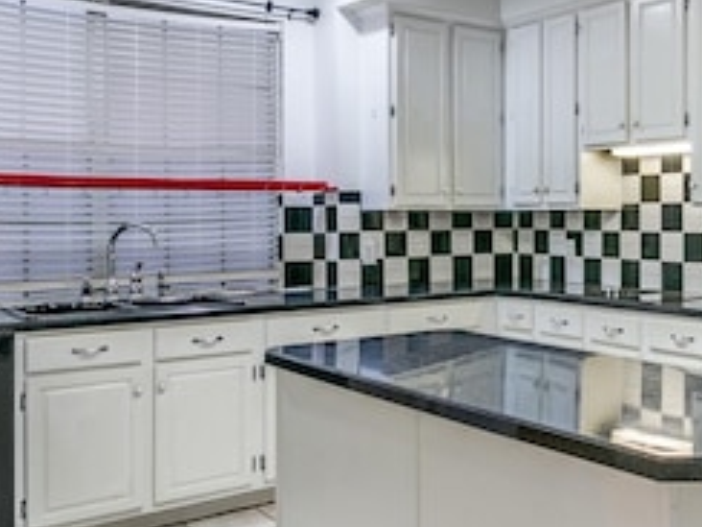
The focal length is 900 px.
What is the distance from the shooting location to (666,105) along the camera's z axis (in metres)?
4.03

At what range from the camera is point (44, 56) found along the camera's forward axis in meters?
4.66

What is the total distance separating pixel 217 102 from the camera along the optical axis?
503cm

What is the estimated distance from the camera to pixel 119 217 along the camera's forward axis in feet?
15.8

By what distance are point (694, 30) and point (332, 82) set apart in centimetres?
210

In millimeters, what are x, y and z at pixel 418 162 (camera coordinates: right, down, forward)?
(381, -546, 4907)

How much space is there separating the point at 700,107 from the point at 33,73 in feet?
10.1

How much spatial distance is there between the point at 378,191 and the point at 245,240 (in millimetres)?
753

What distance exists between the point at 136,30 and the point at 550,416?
3708 mm

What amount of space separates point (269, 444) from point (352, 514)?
203cm

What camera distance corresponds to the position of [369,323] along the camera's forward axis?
4548mm

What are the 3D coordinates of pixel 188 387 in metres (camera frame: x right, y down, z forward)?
(-0.64, 0.52, 4.15)

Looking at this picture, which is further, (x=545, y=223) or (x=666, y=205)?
(x=545, y=223)

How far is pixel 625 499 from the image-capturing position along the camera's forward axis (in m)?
1.51

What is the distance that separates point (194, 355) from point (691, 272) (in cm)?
237

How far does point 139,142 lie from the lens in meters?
4.85

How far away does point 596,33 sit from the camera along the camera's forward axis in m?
4.42

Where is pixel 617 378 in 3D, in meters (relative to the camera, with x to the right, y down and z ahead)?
(0.63, 0.28, 2.09)

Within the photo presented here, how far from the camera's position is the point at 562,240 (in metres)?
5.20
